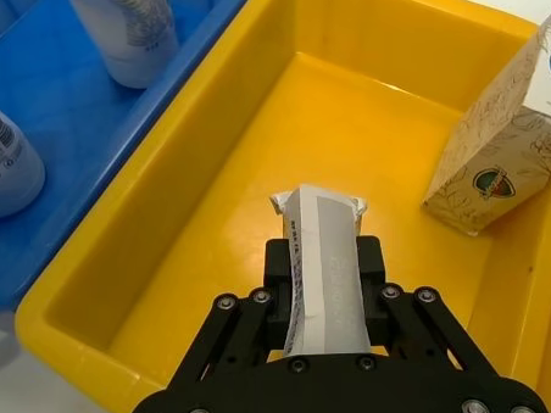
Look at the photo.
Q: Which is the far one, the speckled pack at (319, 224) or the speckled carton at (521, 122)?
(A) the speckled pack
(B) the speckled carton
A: B
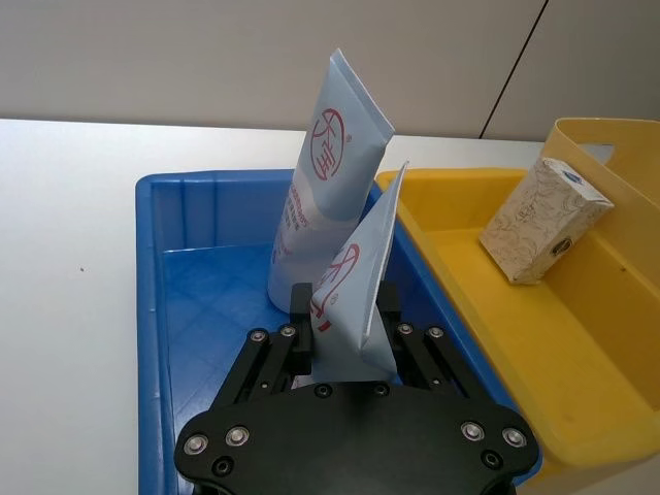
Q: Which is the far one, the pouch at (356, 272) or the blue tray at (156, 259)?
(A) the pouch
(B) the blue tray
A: B
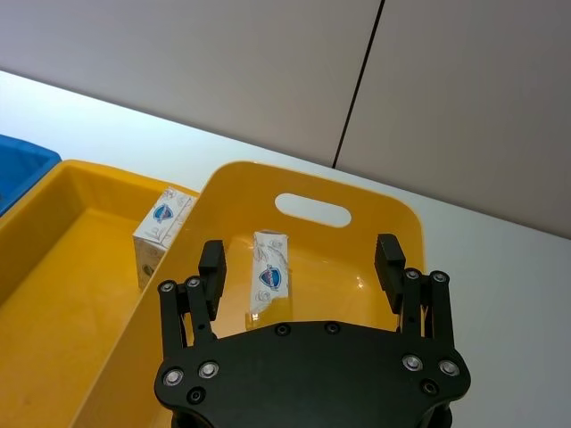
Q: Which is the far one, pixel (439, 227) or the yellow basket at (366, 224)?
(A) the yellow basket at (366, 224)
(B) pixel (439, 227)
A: B
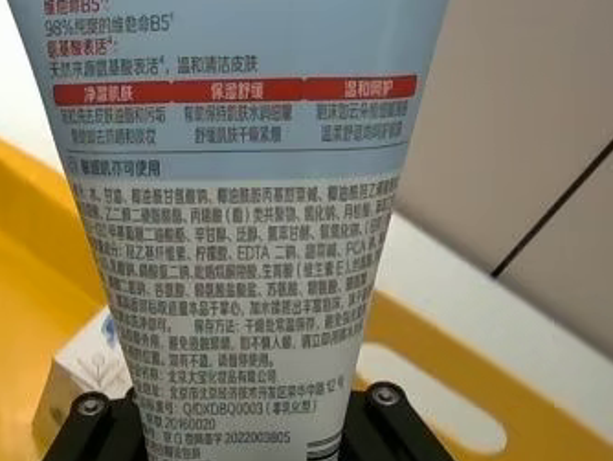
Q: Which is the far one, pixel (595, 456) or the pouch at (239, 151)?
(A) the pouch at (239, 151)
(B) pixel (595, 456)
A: B
